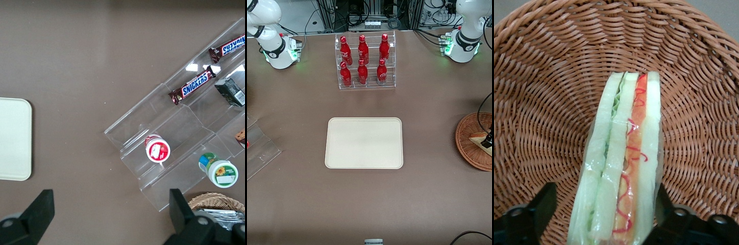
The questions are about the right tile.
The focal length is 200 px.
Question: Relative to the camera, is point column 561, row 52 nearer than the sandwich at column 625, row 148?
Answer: No.

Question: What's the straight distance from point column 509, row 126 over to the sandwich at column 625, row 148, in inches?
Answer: Around 6.0 in.

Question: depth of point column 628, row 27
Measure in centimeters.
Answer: Around 18.3 cm.

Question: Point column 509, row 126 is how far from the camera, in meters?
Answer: Around 0.224 m.

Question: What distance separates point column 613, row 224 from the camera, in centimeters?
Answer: Around 11.3 cm.

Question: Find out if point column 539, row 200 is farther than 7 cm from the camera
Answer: Yes.

